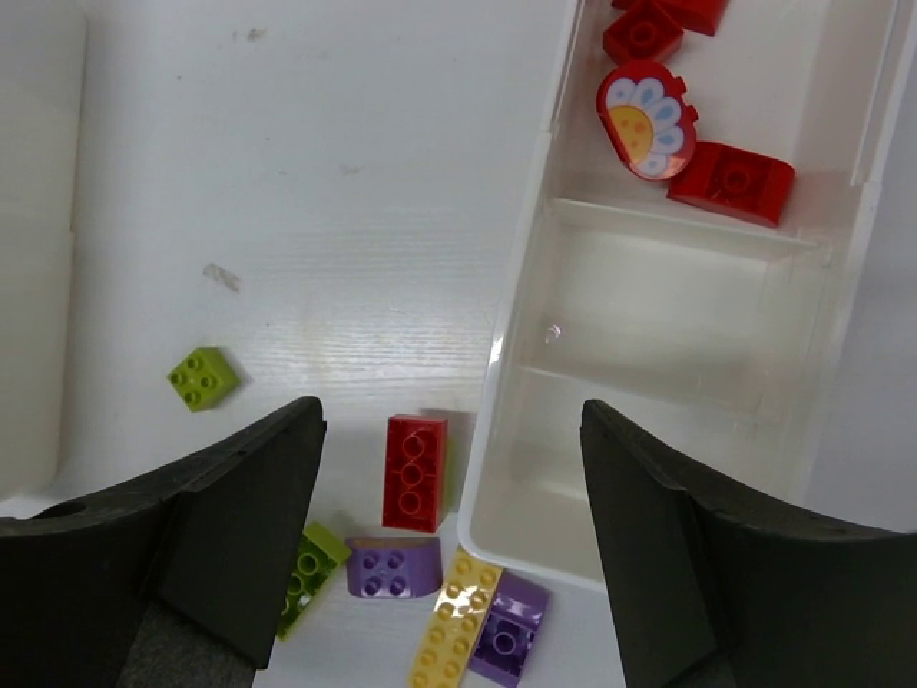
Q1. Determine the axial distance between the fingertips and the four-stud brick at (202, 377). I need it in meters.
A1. Projected onto the approach axis, the distance from the fingertips to the four-stud brick at (202, 377) comes to 0.134 meters.

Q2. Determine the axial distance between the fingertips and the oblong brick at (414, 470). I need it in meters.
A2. Projected onto the approach axis, the distance from the fingertips to the oblong brick at (414, 470) comes to 0.072 meters.

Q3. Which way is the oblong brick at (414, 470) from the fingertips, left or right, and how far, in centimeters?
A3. The lateral shift required before the jaws line up with the oblong brick at (414, 470) is 2.8 centimeters to the left.

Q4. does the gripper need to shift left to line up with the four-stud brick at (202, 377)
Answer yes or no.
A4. yes

